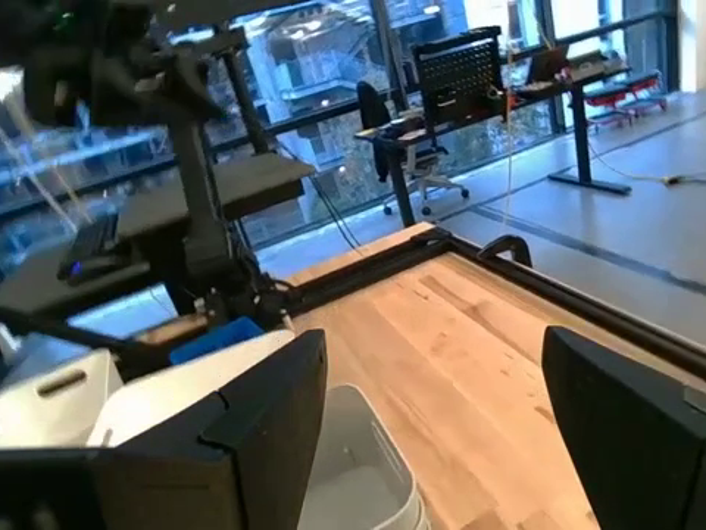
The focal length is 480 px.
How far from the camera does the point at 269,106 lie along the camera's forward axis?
3510mm

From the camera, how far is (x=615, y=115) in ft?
14.097

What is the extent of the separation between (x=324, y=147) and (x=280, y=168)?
7.898 ft

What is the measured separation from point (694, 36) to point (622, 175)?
91.14 inches

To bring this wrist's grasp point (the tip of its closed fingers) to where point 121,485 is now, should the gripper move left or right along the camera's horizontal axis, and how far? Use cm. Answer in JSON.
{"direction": "left", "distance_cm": 3.9}

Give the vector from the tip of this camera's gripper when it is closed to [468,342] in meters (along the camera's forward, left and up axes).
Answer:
(0.478, -0.125, -0.078)

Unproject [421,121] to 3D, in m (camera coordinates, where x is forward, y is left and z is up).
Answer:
(2.809, -0.411, 0.851)

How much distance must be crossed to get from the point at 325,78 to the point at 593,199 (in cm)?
209.5

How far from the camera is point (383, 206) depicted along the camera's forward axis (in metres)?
3.914

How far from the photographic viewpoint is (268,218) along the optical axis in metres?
3.618

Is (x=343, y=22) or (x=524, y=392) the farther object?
(x=343, y=22)

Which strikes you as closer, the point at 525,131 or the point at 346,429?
the point at 346,429

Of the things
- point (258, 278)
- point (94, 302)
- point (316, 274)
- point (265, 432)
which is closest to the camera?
point (265, 432)

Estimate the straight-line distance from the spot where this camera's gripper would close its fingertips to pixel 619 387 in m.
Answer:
0.042

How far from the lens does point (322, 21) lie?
3.434 m

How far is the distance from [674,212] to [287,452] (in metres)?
3.200

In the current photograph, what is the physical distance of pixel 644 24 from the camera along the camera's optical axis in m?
4.289

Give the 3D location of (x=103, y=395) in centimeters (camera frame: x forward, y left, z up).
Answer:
(63.8, 31.8, -16.7)

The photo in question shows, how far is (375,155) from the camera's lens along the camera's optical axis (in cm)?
353.5

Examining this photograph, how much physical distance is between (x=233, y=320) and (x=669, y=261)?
7.414 feet

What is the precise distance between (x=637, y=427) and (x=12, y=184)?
3.951 m

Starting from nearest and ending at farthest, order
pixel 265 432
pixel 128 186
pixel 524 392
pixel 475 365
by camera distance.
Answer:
pixel 265 432, pixel 524 392, pixel 475 365, pixel 128 186

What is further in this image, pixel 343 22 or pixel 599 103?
pixel 599 103

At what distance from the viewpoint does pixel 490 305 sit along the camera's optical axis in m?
0.648

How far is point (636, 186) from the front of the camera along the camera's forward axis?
10.191 ft

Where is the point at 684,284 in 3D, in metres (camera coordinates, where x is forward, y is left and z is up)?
(2.023, -1.500, -0.090)

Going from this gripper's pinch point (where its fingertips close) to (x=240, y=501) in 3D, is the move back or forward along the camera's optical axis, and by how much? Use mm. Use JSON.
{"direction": "back", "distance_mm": 46}
